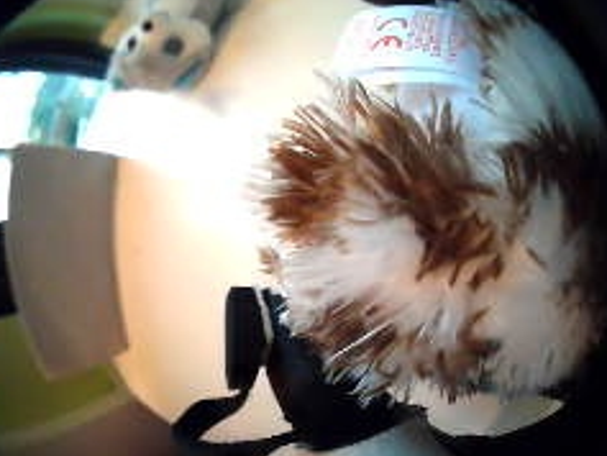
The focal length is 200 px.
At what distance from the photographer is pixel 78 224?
14.1cm

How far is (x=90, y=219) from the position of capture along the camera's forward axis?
156 mm

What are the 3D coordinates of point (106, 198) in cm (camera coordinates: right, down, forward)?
(-25.0, -4.0, 17.2)

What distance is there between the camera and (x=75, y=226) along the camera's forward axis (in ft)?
0.456

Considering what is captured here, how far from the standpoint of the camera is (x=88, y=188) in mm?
149

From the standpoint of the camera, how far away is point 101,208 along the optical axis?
167mm

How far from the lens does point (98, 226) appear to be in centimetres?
16.7

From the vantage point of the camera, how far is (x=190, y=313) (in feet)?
0.476

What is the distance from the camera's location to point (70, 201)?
12.9 centimetres

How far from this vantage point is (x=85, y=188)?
0.146 meters
